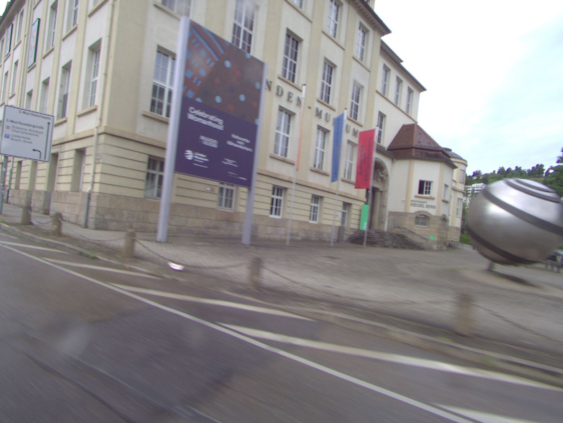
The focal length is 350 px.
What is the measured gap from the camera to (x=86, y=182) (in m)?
15.0

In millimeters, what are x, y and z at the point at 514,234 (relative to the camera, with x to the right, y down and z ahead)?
(7551, 740, 11575)

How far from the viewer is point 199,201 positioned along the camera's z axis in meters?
17.5

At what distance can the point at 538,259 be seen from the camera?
12012 millimetres

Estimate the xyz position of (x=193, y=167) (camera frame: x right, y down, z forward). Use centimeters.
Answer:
(-338, -161, 1328)

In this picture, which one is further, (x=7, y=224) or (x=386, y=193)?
(x=386, y=193)

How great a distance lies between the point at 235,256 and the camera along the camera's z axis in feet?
37.9

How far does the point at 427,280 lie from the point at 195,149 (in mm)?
9353

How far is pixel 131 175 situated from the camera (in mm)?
14832

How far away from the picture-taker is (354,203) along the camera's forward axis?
29.1 metres

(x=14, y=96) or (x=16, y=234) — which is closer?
(x=16, y=234)

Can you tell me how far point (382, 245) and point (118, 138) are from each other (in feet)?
64.0

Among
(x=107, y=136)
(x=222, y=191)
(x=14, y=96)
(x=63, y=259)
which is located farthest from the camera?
(x=14, y=96)

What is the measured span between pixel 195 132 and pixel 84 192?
5.97 metres

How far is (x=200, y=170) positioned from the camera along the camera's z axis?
44.3ft

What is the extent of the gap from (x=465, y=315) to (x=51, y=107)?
2266cm

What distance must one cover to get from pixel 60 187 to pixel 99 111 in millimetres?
5511

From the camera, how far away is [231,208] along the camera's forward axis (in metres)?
19.7

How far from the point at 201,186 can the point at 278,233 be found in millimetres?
6497

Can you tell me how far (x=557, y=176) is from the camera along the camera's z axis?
104 feet

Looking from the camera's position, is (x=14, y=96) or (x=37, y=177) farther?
(x=14, y=96)

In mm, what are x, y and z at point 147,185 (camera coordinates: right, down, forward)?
(-6300, -1169, 16105)

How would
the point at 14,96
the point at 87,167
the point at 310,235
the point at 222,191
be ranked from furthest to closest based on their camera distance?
the point at 14,96, the point at 310,235, the point at 222,191, the point at 87,167
